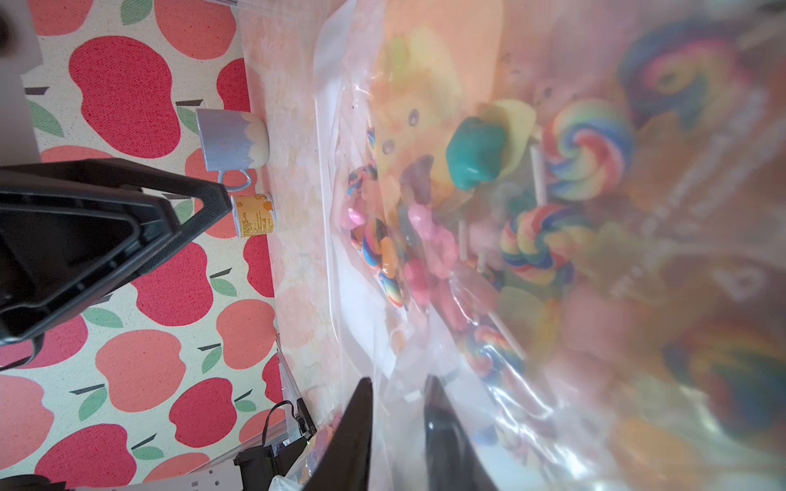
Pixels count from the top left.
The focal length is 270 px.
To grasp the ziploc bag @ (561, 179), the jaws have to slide right.
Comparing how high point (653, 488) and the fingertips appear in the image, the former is lower.
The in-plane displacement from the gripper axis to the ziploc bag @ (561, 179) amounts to 51 millimetres to the right and 64 millimetres up.
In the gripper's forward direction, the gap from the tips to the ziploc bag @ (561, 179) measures 22 millimetres.
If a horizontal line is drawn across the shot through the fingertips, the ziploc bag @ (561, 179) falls above it.
